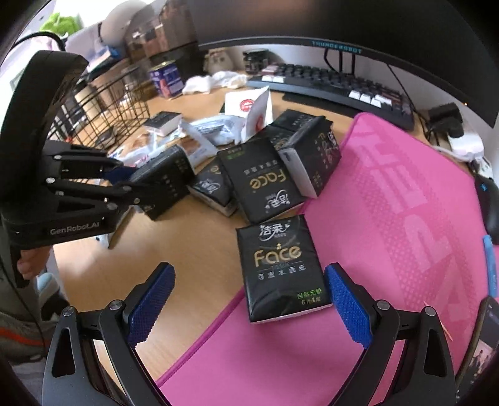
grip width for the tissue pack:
2 inches
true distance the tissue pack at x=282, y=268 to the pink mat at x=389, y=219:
4 inches
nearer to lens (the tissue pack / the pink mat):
the tissue pack
